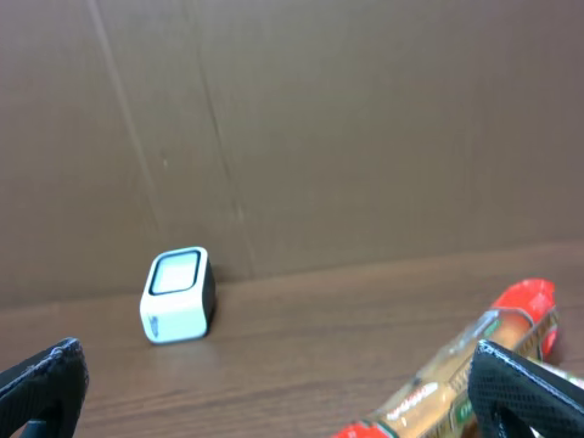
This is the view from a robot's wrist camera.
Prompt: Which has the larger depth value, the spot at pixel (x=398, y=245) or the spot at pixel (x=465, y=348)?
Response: The spot at pixel (x=398, y=245)

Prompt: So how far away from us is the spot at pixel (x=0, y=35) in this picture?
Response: 59.1 cm

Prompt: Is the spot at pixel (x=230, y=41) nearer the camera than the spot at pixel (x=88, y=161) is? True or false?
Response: True

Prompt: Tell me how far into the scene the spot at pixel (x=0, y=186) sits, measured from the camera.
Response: 68.6 cm

